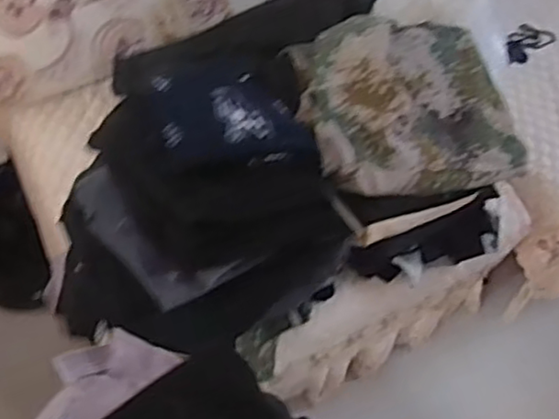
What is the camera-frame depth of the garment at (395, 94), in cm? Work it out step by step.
Edges: (299, 114), (512, 114)
Actual size parallel to the image plane ≈ 29.1 cm
Size in pixels = 512 - 299 = 213 px
Focal length ≈ 670 px
Depth = focal length · actual size / size in pixels = 670 · 29.1 / 213 = 91.5 cm
